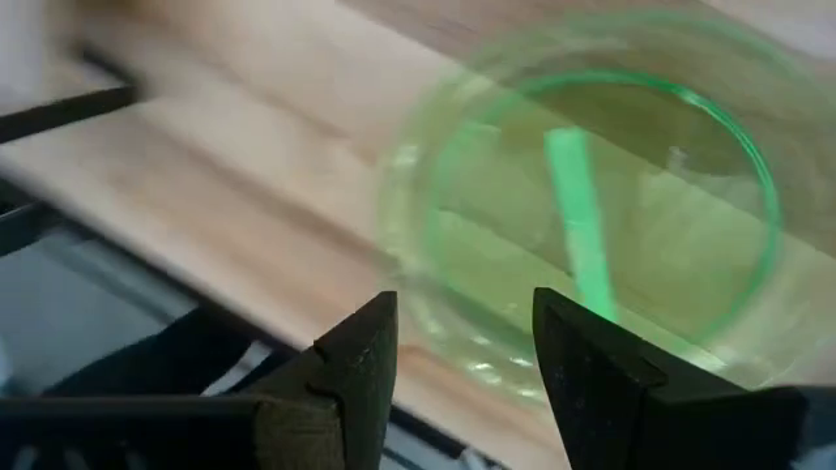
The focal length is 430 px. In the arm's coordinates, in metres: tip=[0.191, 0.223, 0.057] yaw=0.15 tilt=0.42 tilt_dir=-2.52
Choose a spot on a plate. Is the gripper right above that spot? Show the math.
Plate: at (587, 209)
Spot straight below the gripper: (521, 198)
Offset right in the image ≈ 0.024 m
Offset up in the image ≈ -0.001 m
Image right, in the arm's axes = (cos(yaw), sin(yaw)) = (cos(0.15), sin(0.15)) = (0.989, 0.149)
Image up, in the arm's axes = (-sin(yaw), cos(yaw)) = (-0.149, 0.989)
Move = offset right × image right + offset up × image up = 0.024 × (0.989, 0.149) + (-0.001) × (-0.149, 0.989) = (0.024, 0.003) m
Goal = tip + move = (0.191, 0.223) + (0.024, 0.003) = (0.215, 0.226) m
Length of the move = √(0.024² + 0.003²) = 0.024 m
Lined up (within 0.02 m)? 0.024 ≥ 0.02, so no
